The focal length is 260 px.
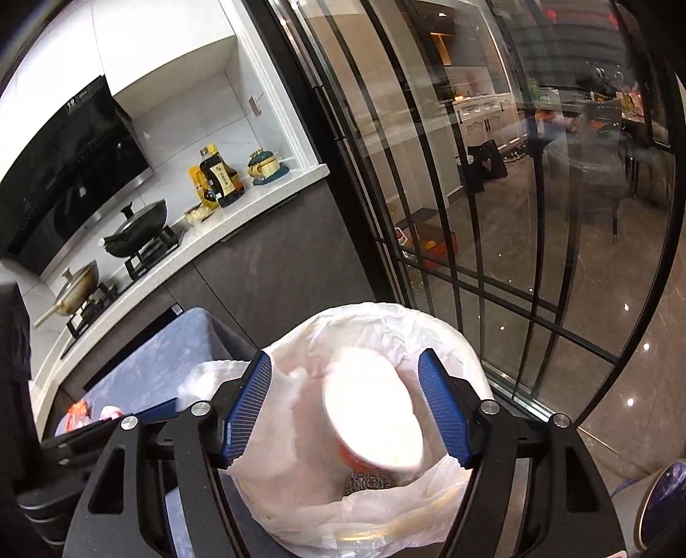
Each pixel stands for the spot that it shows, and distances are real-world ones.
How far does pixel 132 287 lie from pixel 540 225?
107.2 centimetres

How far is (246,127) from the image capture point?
3.623ft

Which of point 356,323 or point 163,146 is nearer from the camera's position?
point 356,323

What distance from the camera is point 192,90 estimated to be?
2.880 ft

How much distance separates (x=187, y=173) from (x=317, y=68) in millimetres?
856

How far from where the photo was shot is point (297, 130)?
783 millimetres

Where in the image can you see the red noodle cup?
[371, 421]

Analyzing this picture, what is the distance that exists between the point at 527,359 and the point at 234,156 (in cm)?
146.1

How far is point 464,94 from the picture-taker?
0.336 meters

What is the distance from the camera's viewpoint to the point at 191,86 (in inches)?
34.09

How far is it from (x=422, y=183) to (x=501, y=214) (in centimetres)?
21.2

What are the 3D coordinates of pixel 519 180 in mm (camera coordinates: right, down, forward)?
(302, -187, 361)

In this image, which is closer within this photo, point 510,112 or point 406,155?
point 510,112

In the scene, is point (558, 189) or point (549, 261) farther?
point (549, 261)

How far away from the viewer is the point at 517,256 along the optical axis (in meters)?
0.466

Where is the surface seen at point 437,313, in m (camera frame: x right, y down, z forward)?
(0.333, 0.090, 0.918)

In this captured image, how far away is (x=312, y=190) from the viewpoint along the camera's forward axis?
830 mm

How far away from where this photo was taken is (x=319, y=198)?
852 millimetres
